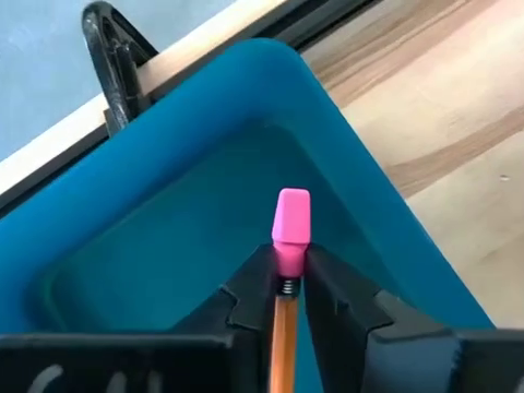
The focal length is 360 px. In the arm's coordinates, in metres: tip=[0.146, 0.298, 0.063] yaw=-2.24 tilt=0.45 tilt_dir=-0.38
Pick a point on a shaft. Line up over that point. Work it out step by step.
Shaft: pixel (283, 326)
Where the gripper would land: (294, 261)
Offset right in the picture: about -0.003 m
Offset up in the picture: about -0.019 m
Picture right, in the arm's axes = (cos(yaw), sin(yaw)) = (cos(-2.24), sin(-2.24)) = (-0.620, -0.784)
Picture up, in the arm's axes = (-sin(yaw), cos(yaw)) = (0.784, -0.620)
Move = offset right * picture right + offset up * picture up = -0.003 * (-0.620, -0.784) + (-0.019) * (0.784, -0.620) = (-0.013, 0.014) m
New position = tip + move = (0.146, 0.298) + (-0.013, 0.014) = (0.133, 0.312) m
Distance to move = sqrt((-0.013)^2 + 0.014^2) = 0.019 m
Lined up already (within 0.02 m)? 0.019 < 0.02, so yes
